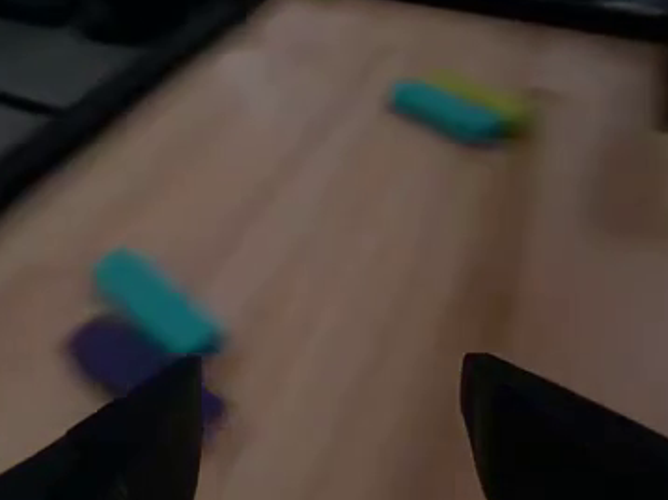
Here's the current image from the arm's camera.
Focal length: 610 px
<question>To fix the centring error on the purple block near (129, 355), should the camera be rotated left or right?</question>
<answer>Left</answer>
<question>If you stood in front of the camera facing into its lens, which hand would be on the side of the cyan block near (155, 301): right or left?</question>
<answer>Right</answer>
